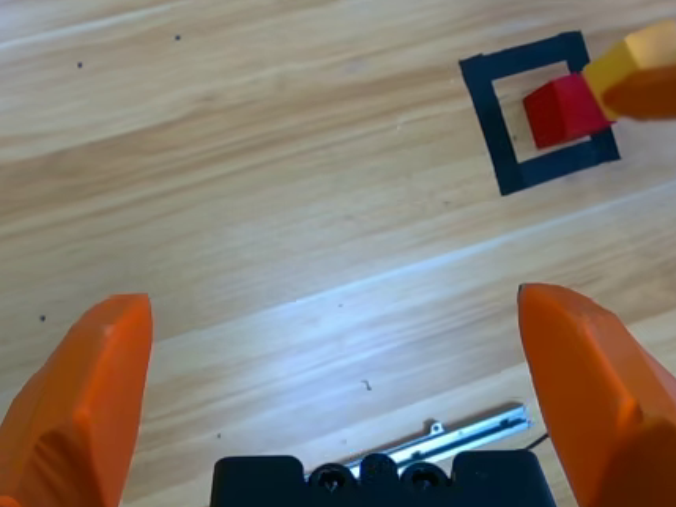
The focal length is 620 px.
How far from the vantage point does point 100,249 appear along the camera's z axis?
39.3cm

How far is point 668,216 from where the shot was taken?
0.48 metres

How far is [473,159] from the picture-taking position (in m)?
0.45

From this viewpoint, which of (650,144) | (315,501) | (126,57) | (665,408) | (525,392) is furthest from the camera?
(650,144)

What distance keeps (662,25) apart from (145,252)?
34.6 cm

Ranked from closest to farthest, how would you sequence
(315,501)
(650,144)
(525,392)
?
(315,501)
(525,392)
(650,144)

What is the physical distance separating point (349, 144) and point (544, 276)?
170mm

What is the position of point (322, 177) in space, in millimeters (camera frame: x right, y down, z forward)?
(-11, -52, 429)

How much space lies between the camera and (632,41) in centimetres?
37.8

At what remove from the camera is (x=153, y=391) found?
1.285ft

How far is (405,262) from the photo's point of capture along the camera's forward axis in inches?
17.17

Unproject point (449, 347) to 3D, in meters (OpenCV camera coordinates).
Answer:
(0.078, 0.066, 0.437)

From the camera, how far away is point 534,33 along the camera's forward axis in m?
0.47

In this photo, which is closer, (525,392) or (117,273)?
(117,273)

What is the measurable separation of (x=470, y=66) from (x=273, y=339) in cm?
24.2

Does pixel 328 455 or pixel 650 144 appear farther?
pixel 650 144

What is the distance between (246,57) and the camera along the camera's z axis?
0.43 metres

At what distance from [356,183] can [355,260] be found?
54 mm

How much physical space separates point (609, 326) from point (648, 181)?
1.370 ft

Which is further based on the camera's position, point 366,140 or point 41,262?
point 366,140

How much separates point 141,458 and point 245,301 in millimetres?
121

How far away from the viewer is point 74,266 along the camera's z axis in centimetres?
38.9

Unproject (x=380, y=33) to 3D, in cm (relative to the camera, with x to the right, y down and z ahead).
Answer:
(3.0, -15.6, 44.8)
